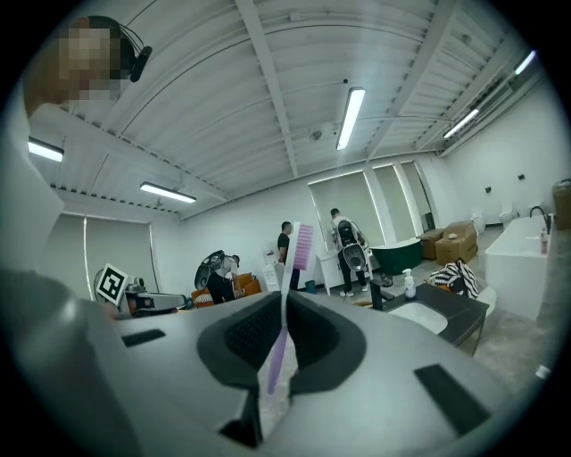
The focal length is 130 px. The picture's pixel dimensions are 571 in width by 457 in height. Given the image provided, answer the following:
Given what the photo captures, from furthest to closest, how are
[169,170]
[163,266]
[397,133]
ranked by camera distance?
[163,266] > [397,133] > [169,170]

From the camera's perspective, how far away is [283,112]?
1.291m

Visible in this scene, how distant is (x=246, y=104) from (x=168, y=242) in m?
3.857

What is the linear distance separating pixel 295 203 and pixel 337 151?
1.525m

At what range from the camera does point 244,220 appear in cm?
333.0

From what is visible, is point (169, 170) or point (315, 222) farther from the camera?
point (315, 222)

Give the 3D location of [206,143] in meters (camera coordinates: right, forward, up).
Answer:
(-1.106, 1.566, 1.173)

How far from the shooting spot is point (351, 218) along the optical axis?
2.989 metres

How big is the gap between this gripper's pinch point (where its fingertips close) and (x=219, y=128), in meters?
2.020

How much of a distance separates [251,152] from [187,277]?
386.4 centimetres

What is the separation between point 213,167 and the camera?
2.133 metres

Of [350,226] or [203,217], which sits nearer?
[350,226]

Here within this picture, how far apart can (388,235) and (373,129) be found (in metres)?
2.320

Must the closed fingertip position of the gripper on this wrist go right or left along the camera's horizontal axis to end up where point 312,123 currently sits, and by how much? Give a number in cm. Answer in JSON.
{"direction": "right", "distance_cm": 42.3}

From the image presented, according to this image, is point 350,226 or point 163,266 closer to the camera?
point 350,226

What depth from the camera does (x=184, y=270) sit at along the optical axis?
3337 mm

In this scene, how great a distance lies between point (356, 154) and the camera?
2764mm

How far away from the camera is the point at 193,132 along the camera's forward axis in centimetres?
130.1

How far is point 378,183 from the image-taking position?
2864 millimetres

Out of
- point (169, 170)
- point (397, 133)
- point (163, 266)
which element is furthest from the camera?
point (163, 266)

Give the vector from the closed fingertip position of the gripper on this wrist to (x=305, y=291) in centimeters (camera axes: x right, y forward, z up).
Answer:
(48.4, 282.1, -145.7)

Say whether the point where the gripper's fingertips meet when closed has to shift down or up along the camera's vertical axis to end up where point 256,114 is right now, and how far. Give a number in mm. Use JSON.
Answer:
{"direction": "up", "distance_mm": 1437}

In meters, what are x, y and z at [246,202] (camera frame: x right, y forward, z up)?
(-0.987, 3.368, 0.624)

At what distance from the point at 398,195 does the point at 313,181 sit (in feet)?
7.423

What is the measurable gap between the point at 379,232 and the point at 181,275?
17.814 feet

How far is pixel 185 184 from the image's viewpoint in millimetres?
2042

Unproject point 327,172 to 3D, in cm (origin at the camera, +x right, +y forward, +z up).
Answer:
(107.4, 316.1, 134.5)
